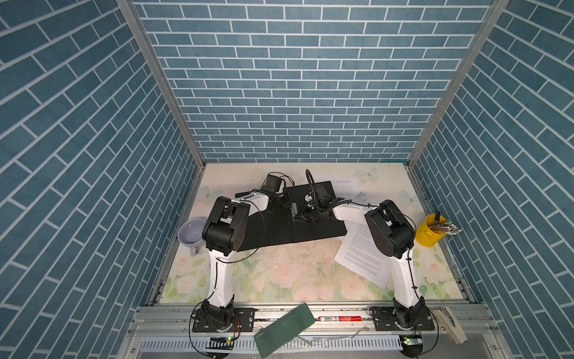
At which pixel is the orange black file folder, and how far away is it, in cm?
(265, 226), 57.5 cm
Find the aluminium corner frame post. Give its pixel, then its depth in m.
(437, 126), 1.061 m
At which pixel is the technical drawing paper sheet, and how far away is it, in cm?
(361, 197), 109.1 cm
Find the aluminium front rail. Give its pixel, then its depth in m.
(339, 316), 0.754 m
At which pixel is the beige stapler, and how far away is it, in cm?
(447, 320), 72.9 cm
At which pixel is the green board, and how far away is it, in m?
(303, 314), 0.749 m
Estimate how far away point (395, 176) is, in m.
1.21
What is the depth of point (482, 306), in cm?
79.0
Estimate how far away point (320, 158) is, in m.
1.26
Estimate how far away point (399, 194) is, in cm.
110.9
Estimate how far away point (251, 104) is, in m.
1.00
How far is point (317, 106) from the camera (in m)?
1.01
